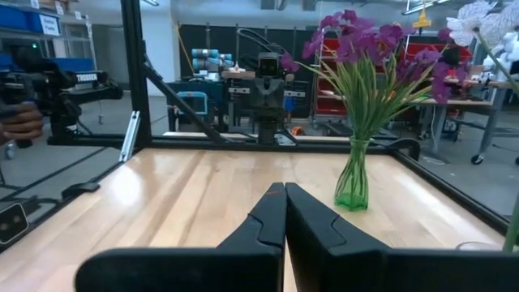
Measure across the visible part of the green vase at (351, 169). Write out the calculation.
Real size: about 12.6 cm
Opposite edges: (351, 139), (351, 210)
Size in pixels = 210 - 139 = 71 px
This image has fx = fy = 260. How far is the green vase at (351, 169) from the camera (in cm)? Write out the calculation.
Depth = focal length * real size / size in pixels = 260 * 12.6 / 71 = 46.1 cm
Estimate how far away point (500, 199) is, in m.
2.30
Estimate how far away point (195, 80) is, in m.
2.73
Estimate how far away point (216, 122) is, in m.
3.04
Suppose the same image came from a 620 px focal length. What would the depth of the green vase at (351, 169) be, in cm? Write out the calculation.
Depth = focal length * real size / size in pixels = 620 * 12.6 / 71 = 110.0 cm
